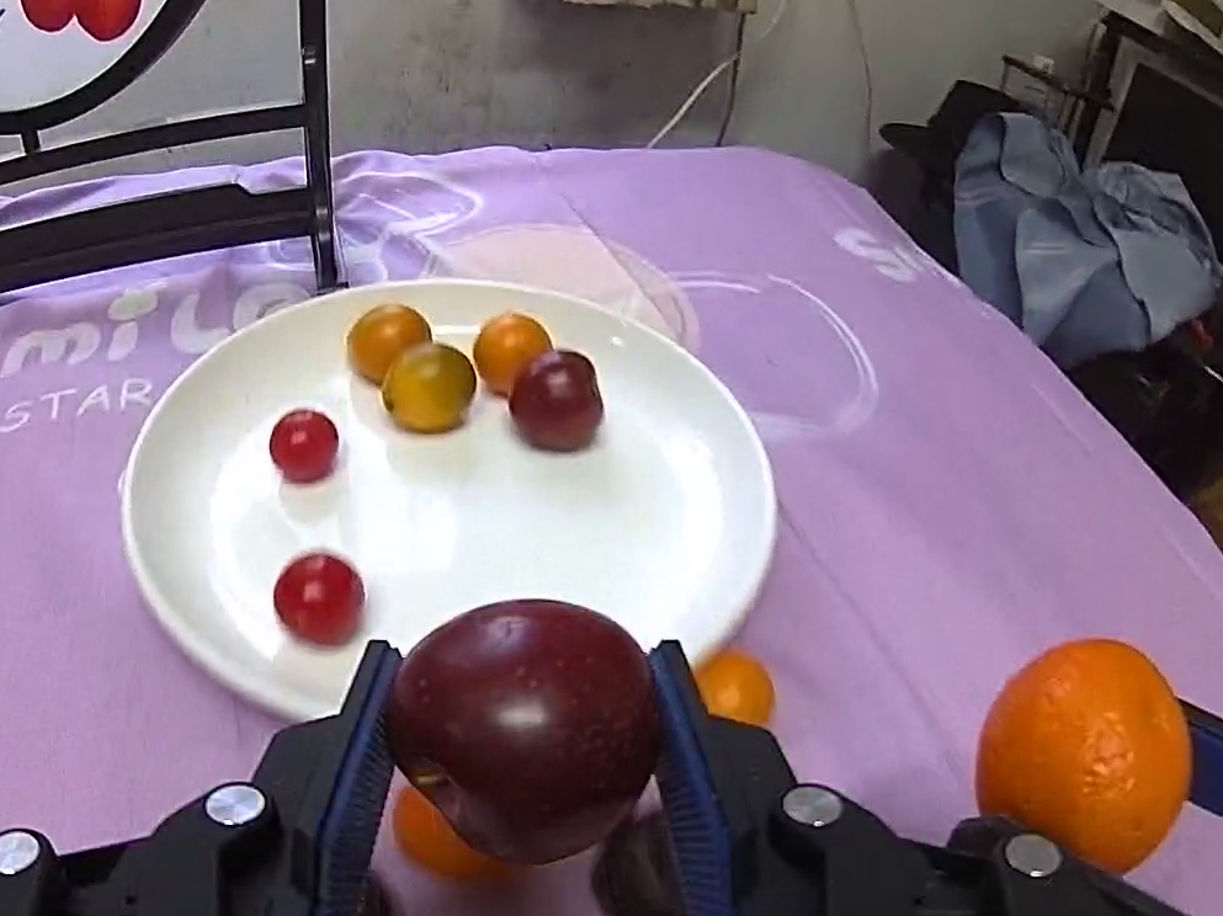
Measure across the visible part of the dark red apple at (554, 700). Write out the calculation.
Real size ≈ 3.7 cm
Edges: (437, 810), (627, 633)
Size in pixels = √((627 - 437)² + (810 - 633)²) = 260 px
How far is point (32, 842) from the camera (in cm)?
6.5
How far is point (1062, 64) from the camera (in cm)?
110.7
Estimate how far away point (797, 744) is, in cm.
24.4
